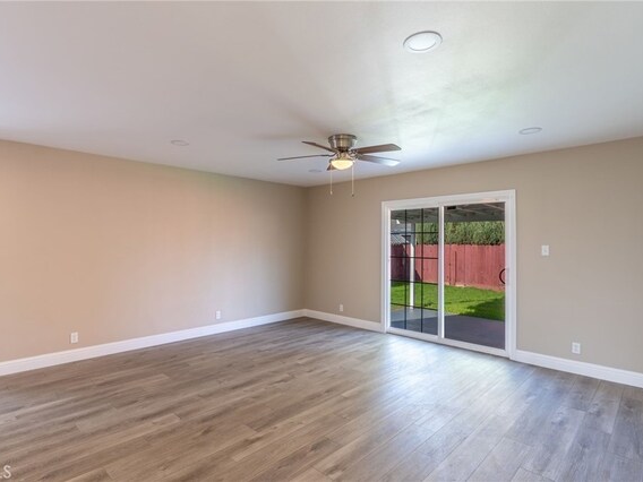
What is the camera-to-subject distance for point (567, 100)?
2841 mm

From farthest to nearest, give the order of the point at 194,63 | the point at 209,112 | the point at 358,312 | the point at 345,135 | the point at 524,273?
the point at 358,312 > the point at 524,273 > the point at 345,135 > the point at 209,112 > the point at 194,63

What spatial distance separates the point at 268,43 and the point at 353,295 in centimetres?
496

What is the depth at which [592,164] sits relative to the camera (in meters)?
4.07

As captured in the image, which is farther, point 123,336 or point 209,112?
point 123,336

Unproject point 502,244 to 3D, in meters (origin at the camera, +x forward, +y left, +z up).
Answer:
(4.81, -2.45, -0.05)

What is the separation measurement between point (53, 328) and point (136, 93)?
3228 millimetres

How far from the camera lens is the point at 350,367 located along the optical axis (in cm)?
422

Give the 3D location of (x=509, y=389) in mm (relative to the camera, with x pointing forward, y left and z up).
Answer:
(3650, -1938, -1539)

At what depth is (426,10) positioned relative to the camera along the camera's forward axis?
5.68 feet

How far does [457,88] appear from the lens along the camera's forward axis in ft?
8.58

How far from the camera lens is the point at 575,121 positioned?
3.34m

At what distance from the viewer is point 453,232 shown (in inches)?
207

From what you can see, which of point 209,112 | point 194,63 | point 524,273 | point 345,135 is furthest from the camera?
point 524,273

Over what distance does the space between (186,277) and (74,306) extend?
1.50m

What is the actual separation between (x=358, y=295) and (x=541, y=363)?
286 centimetres

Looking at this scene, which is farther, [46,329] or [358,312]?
[358,312]

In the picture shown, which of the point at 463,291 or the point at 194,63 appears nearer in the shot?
the point at 194,63

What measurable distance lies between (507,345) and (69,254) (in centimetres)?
578

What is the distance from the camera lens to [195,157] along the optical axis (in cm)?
465

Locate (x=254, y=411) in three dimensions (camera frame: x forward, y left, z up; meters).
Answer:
(3.07, 0.61, -1.53)

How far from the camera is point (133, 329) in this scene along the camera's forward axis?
4744 millimetres

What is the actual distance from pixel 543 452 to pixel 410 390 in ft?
3.99
